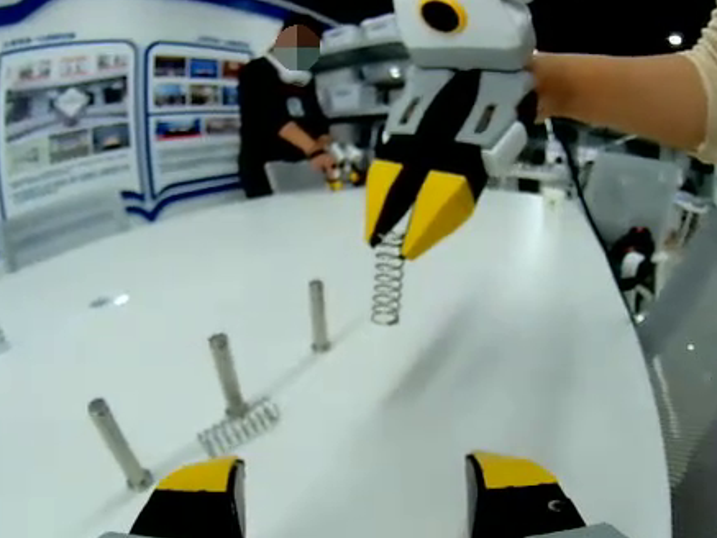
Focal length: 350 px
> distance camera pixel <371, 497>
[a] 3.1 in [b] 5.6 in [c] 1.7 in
[b] 5.6 in
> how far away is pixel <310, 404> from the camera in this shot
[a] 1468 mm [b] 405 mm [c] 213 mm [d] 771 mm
[c] 213 mm
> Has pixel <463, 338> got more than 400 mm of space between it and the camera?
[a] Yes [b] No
[b] No
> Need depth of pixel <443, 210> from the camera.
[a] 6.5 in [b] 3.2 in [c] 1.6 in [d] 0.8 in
[a] 6.5 in
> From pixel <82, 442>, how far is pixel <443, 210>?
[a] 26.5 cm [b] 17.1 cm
[a] 26.5 cm
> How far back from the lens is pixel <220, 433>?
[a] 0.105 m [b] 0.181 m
[b] 0.181 m
